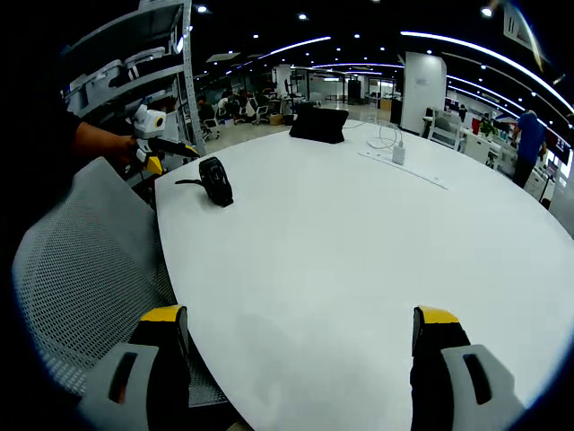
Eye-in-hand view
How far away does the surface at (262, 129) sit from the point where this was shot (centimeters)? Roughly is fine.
roughly 398 cm

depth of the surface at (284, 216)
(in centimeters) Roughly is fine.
roughly 33 cm

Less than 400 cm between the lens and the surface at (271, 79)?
no

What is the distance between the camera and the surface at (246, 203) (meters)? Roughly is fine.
roughly 0.37 m

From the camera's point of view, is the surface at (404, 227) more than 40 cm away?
no

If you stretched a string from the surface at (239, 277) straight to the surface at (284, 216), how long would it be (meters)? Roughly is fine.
roughly 0.14 m

